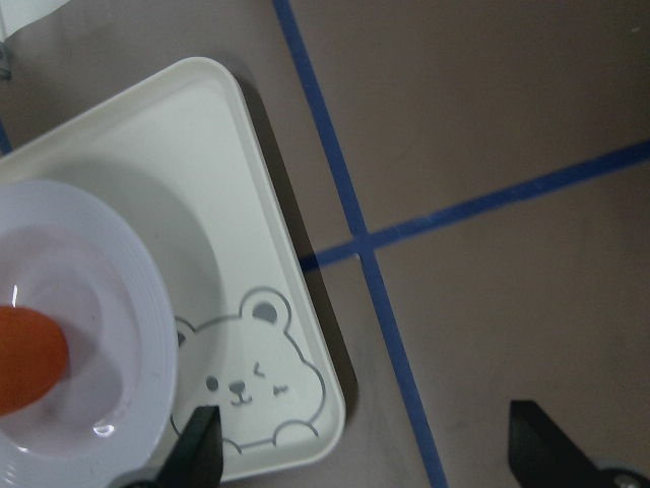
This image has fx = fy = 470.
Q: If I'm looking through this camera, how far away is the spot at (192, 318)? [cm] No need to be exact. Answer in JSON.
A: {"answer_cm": 31}
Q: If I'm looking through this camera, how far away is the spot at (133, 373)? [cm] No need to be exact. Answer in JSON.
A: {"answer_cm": 33}
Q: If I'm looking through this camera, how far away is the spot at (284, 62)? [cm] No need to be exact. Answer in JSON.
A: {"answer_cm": 29}
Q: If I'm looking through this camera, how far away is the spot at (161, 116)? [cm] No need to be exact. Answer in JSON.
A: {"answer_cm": 31}
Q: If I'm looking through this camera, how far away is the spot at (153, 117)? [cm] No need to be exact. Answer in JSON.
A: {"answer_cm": 32}
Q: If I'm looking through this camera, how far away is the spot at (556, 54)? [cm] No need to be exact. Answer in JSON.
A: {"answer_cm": 24}
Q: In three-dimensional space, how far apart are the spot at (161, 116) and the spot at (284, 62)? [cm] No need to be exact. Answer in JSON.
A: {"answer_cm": 9}
